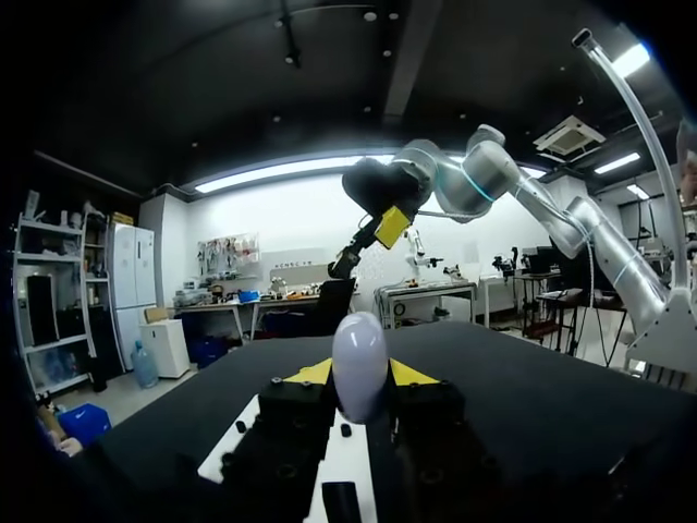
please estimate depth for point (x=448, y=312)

It's about 9.8 feet away.

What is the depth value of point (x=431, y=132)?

Close to 9.0 feet.

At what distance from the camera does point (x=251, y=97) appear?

It's roughly 6.4 feet from the lens.

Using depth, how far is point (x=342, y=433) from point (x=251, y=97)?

Approximately 10.6 feet.

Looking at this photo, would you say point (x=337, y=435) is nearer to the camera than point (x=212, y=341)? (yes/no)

yes

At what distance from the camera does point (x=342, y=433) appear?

Roughly 0.6 feet.

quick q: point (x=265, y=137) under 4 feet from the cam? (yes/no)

no

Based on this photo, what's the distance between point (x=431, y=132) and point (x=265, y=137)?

It comes to 7.8 feet.

